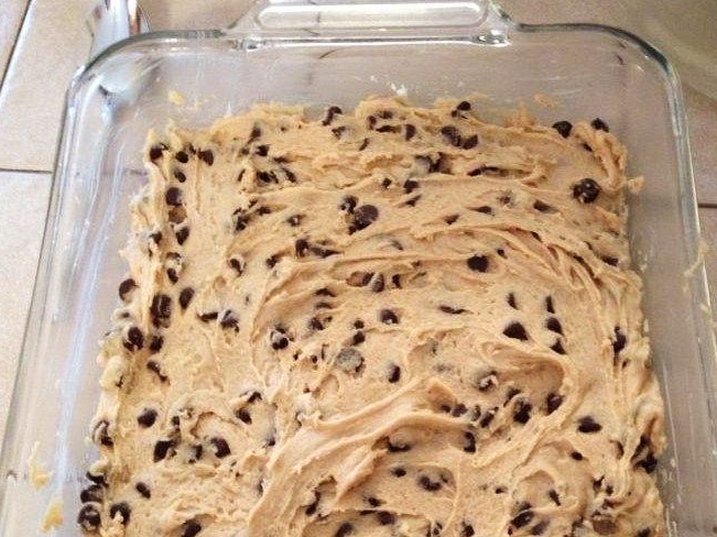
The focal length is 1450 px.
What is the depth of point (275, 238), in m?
0.555
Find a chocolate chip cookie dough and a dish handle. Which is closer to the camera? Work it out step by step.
Chocolate chip cookie dough: pixel (376, 534), depth ≈ 50.8 cm
Dish handle: pixel (375, 18), depth ≈ 58.1 cm
Compare the depths: 50.8 < 58.1
Answer: chocolate chip cookie dough
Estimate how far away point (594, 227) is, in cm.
55.7
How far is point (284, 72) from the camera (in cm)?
58.2
